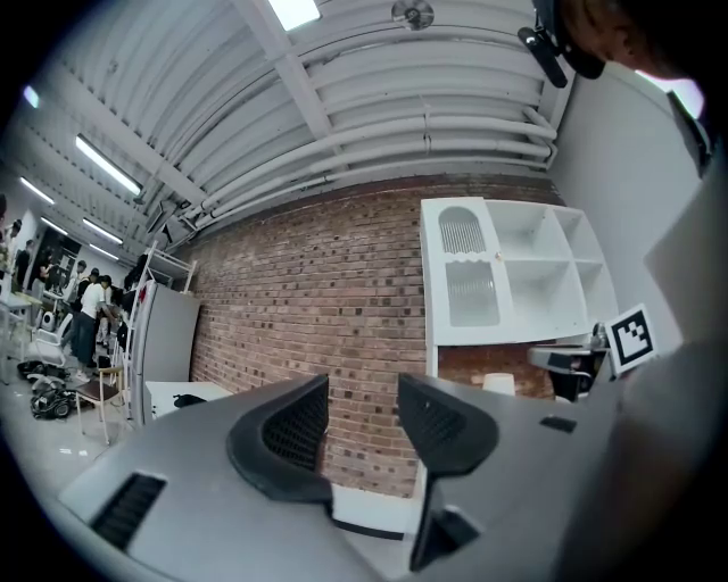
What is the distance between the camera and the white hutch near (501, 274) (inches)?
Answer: 21.7 in
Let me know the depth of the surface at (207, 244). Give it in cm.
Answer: 199.1 cm
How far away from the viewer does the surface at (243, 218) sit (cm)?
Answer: 184.1 cm
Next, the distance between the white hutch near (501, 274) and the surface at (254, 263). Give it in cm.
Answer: 181.3 cm
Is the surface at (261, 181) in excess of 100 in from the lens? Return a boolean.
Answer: false
